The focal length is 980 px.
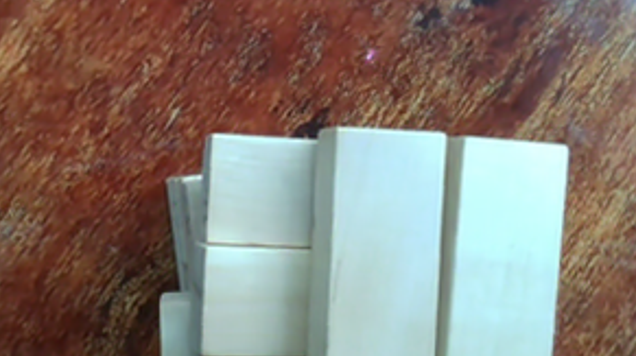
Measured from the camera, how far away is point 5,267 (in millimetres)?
293

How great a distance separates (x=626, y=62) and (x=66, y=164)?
0.620 feet

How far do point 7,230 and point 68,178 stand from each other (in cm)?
2.4

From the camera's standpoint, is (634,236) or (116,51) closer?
(116,51)

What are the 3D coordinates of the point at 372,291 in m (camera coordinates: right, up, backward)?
(0.012, -0.025, -0.216)

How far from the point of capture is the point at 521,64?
33.6 centimetres

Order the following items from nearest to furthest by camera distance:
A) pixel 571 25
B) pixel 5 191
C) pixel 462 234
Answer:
pixel 462 234
pixel 5 191
pixel 571 25

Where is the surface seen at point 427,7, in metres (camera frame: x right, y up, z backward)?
(0.035, 0.055, -0.327)

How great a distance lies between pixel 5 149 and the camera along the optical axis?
29.3 centimetres

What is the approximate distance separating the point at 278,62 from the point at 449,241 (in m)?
0.113

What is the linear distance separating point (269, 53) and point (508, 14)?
0.081 m

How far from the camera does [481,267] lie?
0.222 meters

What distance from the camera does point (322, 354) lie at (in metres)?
0.215

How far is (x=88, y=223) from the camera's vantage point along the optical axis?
30.0 cm

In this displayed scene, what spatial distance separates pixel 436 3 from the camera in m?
0.328

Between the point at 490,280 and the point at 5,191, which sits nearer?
the point at 490,280

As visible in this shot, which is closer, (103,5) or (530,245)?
(530,245)

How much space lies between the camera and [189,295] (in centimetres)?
23.3

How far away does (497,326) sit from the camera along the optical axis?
0.223m

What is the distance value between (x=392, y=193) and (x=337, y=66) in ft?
0.363

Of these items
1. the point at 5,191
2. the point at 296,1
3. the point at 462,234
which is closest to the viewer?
the point at 462,234

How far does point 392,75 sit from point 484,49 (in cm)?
3.3

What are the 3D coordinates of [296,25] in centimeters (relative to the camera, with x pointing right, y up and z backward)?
(-0.7, 4.9, -31.6)
